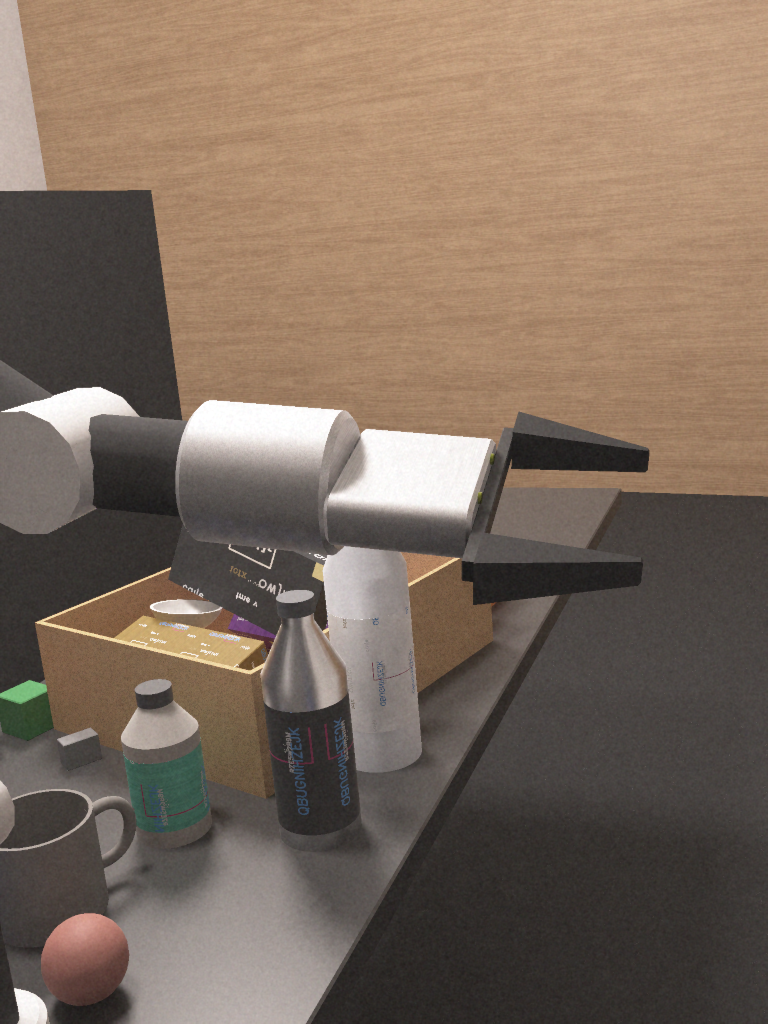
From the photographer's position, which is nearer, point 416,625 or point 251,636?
point 416,625

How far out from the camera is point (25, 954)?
30.10 inches

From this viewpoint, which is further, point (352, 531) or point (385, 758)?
point (385, 758)

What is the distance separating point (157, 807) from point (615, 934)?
1.147 metres

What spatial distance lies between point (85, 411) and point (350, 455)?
0.411 ft

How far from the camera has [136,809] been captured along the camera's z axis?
0.884 meters

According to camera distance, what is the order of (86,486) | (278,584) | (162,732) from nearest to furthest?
(86,486), (162,732), (278,584)

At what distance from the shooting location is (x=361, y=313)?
474.5cm

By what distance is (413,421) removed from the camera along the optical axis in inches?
188.14

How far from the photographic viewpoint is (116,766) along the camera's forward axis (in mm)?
1029

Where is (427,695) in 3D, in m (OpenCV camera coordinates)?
(0.046, 0.194, 1.124)

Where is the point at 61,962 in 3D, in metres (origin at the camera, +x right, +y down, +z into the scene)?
(-0.207, 0.289, 0.684)

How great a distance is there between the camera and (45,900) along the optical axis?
76.4 centimetres

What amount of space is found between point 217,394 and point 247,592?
4.186 metres

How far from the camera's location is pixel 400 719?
968mm

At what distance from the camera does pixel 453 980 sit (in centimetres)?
168.5

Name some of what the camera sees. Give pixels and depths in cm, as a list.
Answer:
- block (79, 749): 103.1 cm
- bottle (310, 731): 83.2 cm

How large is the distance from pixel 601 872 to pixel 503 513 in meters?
0.692
